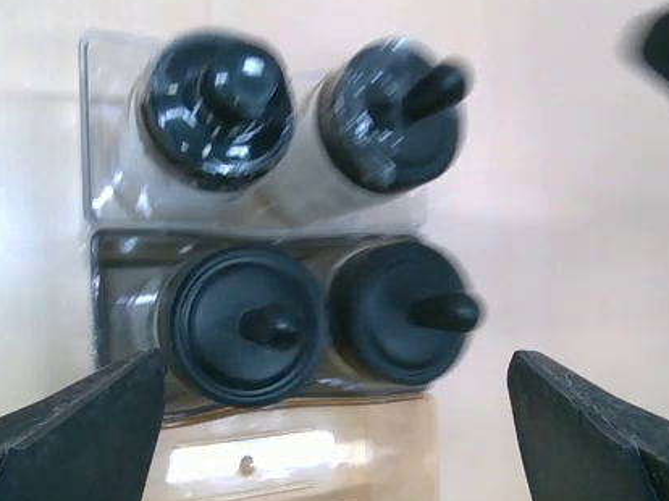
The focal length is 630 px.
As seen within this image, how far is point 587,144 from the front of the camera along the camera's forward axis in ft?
1.540

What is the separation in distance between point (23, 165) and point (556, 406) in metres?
0.282

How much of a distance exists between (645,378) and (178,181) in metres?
0.402

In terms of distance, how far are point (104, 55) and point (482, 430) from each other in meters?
0.315

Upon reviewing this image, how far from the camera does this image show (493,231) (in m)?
0.426

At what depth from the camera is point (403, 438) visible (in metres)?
0.383

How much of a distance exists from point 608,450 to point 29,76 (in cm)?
31.5

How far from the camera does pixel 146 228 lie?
26.8 centimetres

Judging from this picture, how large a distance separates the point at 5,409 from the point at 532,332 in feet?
1.059

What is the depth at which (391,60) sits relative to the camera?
0.267m

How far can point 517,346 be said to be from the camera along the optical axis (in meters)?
0.426

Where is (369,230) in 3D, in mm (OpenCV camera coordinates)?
(18, -10, 322)

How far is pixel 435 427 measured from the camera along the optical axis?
0.393m

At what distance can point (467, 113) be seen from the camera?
0.425m

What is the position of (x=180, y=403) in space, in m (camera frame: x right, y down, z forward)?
(-0.063, 0.063, 0.259)

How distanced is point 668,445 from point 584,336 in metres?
0.395

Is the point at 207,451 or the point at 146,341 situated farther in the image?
the point at 207,451

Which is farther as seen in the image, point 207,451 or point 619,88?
point 619,88

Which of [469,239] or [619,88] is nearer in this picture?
[469,239]

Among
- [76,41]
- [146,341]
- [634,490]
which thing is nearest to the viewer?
[634,490]

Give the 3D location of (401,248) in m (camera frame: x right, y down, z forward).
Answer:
(0.028, -0.001, 0.265)

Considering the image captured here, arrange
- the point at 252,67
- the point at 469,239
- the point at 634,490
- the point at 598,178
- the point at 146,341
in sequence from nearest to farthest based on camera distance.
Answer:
the point at 634,490 < the point at 252,67 < the point at 146,341 < the point at 469,239 < the point at 598,178

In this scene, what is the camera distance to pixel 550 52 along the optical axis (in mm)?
461
